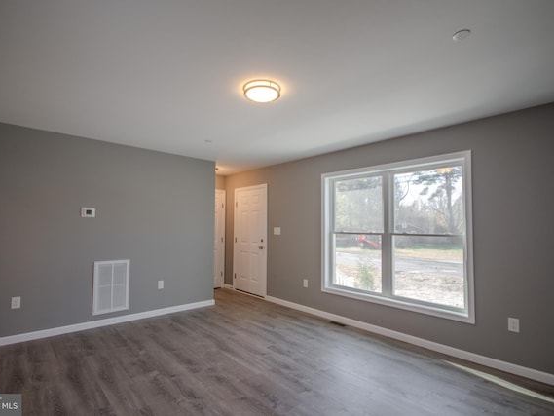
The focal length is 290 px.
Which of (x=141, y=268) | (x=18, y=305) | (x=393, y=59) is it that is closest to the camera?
(x=393, y=59)

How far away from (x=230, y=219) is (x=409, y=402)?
4.74 m

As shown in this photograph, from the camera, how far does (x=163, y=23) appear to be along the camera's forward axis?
5.48 ft

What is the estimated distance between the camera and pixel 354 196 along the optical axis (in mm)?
4346

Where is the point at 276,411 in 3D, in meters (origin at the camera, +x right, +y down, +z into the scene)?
(-0.01, 1.50, 2.15)

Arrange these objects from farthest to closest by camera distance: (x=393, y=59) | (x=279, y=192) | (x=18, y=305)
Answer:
(x=279, y=192), (x=18, y=305), (x=393, y=59)

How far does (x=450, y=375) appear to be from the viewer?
2761 millimetres

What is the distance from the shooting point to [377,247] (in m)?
4.02

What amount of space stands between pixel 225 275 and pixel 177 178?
2678 mm

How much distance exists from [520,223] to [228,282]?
16.9 feet

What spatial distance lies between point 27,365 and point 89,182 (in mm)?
2180

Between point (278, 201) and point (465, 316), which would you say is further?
point (278, 201)

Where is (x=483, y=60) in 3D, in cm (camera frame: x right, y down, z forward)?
(143, -102, 209)

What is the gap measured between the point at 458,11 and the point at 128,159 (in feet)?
13.5

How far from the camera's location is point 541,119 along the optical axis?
2795mm

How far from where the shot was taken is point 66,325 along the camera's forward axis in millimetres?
3575

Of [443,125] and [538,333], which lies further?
[443,125]

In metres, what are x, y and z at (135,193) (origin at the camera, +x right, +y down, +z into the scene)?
(-2.11, -0.22, 4.29)

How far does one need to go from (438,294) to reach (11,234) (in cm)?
495

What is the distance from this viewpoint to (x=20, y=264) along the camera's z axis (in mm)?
3293

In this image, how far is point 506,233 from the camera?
294cm

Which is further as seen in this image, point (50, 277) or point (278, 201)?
point (278, 201)

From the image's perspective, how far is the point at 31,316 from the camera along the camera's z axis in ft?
10.9
